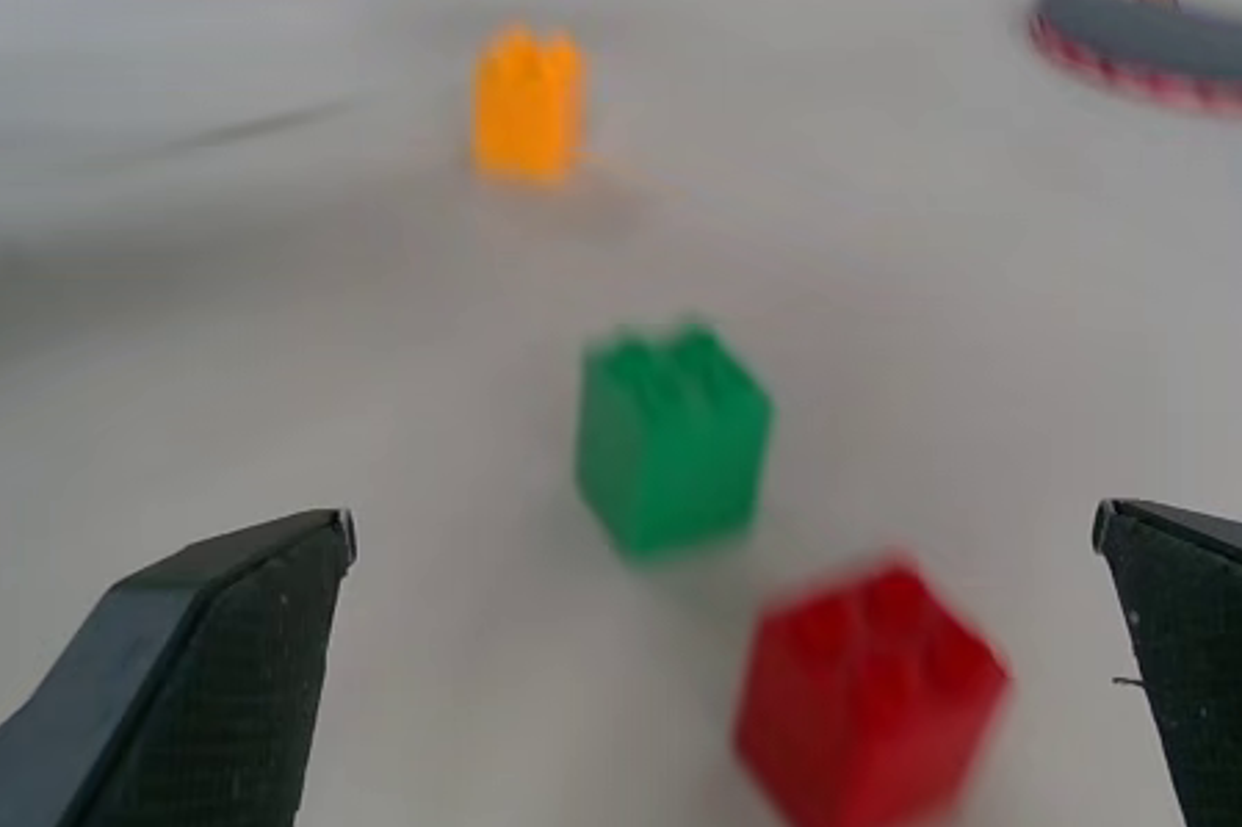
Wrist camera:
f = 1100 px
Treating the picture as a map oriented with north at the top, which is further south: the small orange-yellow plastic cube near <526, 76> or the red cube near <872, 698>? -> The red cube
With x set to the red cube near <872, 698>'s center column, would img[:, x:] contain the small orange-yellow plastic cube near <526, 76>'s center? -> No
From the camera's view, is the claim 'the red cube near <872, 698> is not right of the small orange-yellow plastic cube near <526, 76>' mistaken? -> Yes
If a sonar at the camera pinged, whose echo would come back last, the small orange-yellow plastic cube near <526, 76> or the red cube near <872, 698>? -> The small orange-yellow plastic cube
